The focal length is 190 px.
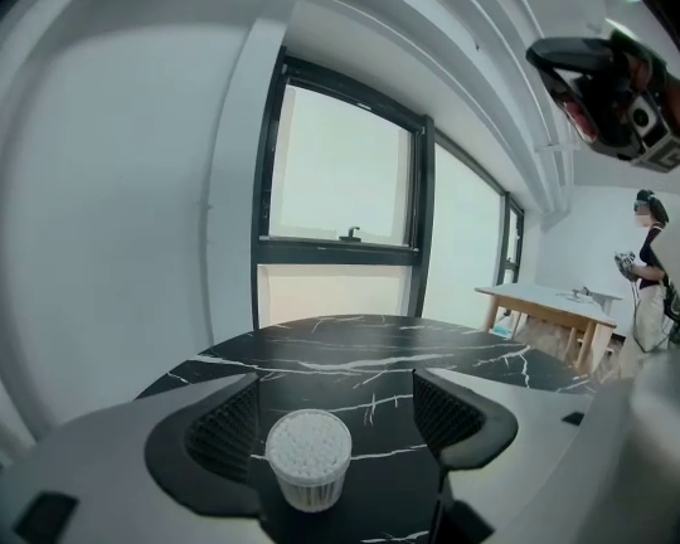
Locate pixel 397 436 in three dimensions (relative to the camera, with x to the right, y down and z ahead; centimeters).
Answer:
(6.4, 18.0, 16.3)

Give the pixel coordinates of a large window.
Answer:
(343, 238)

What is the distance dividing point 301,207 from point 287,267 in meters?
0.259

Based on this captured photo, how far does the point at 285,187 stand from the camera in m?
0.720

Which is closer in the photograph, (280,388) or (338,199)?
(280,388)

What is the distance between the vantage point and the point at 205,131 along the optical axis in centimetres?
29.9

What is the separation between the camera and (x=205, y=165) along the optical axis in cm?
31.3

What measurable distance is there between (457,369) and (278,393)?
0.300 m

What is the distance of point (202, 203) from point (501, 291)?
1.379m

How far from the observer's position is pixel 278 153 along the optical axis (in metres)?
0.680

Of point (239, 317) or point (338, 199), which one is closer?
point (239, 317)

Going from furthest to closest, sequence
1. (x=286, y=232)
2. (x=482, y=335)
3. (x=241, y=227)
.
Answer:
(x=286, y=232)
(x=482, y=335)
(x=241, y=227)

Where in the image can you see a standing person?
(654, 276)

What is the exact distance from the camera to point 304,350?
0.336 metres

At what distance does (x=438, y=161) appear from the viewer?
3.648ft

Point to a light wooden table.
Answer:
(557, 300)

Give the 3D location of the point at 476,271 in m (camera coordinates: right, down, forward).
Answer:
(1.262, -0.017, 1.546)

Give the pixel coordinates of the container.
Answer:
(307, 459)

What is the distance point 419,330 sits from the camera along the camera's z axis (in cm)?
45.3

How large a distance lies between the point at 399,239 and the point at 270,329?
0.878 m

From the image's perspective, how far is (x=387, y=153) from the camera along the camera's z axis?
3.030 feet
